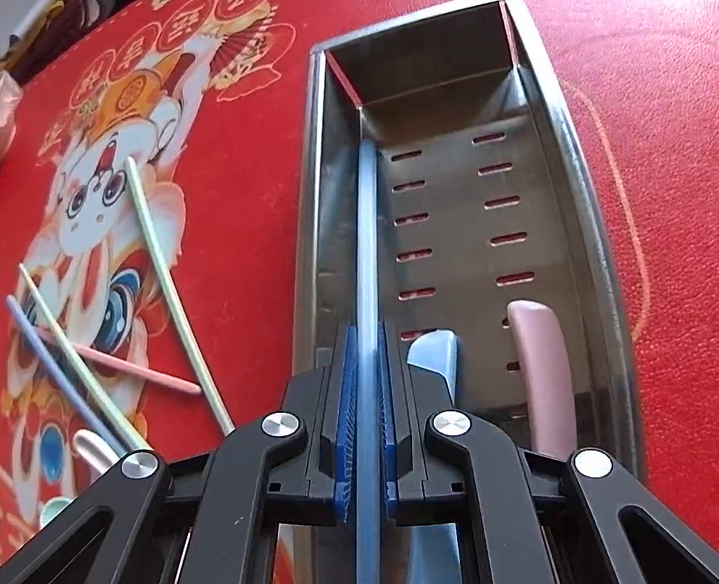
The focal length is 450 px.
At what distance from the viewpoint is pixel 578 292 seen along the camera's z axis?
0.143 metres

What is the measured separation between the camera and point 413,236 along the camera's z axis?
0.575 ft

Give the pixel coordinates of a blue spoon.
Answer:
[431,358]

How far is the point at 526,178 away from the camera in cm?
16.4

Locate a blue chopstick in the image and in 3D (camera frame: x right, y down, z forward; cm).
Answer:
(368, 243), at (0.3, -1.8, 16.7)

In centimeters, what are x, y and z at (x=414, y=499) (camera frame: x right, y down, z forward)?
(0.9, 3.6, 7.0)

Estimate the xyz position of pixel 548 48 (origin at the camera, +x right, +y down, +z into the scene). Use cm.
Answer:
(9.2, -11.4, 17.7)

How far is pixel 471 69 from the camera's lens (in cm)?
18.3

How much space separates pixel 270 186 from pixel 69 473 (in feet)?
0.698

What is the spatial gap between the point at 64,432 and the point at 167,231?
14.5 cm

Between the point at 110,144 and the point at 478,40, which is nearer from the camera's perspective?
the point at 478,40

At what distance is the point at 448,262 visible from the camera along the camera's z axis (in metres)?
0.166

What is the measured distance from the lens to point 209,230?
0.736 ft

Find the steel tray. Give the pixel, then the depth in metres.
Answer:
[582,199], 0.113 metres

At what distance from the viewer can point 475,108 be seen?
0.182 meters

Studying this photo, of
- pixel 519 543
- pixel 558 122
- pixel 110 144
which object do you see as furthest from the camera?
pixel 110 144

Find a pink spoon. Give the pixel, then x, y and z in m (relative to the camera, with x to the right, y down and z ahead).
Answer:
(539, 366), at (0.055, 0.024, 0.130)

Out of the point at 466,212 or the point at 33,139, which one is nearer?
the point at 466,212

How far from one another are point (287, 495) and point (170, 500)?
21 millimetres

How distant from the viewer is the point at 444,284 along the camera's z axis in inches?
6.47

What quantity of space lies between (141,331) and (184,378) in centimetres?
4.5
